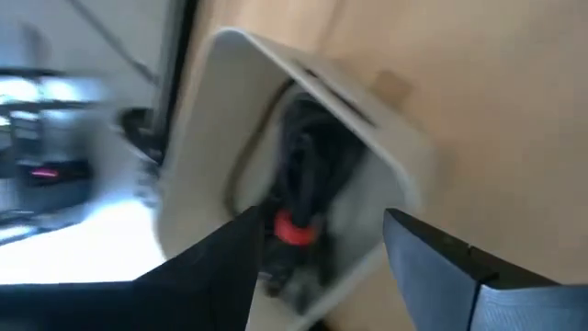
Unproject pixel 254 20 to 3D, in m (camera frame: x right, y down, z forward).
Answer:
(-0.035, -0.122, 0.244)

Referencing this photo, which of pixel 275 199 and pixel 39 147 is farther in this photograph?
pixel 39 147

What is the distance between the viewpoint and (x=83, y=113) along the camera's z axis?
100.02 inches

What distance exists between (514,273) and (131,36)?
2.21 metres

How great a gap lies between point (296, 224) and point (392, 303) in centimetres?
9.2

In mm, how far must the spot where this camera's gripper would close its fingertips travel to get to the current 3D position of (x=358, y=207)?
113

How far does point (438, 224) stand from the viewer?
18.7cm

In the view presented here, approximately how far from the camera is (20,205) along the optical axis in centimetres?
241.5

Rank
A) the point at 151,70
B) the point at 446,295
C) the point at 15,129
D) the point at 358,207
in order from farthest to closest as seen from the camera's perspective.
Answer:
the point at 15,129 > the point at 151,70 > the point at 358,207 > the point at 446,295

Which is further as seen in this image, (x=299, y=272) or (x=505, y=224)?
(x=299, y=272)

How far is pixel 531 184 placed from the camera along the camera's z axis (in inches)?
6.10

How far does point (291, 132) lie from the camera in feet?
0.67

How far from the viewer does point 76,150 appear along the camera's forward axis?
2.79 meters

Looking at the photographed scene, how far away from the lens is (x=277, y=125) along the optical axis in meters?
0.24

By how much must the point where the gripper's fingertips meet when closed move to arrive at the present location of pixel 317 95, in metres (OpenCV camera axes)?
(-0.001, -0.052, 0.023)

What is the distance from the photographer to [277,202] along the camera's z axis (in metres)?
0.22

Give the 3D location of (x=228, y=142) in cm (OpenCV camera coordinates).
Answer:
(-5.2, -2.0, 22.7)

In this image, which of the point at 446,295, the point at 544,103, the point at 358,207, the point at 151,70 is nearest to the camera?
the point at 446,295

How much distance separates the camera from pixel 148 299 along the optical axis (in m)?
0.04

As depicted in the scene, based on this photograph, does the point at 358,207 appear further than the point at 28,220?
No

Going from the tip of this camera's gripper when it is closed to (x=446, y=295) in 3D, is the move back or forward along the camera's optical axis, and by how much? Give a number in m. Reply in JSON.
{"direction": "back", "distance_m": 0.041}

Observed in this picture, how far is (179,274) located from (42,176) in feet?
10.63

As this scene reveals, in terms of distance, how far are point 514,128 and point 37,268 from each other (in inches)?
151.45

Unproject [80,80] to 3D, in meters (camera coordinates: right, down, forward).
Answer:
(-1.780, -0.731, 2.422)

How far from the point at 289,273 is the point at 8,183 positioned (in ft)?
10.39

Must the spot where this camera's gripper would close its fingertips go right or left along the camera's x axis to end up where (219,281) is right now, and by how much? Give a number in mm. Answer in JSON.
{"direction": "left", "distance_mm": 27}

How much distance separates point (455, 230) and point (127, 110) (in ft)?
1.21
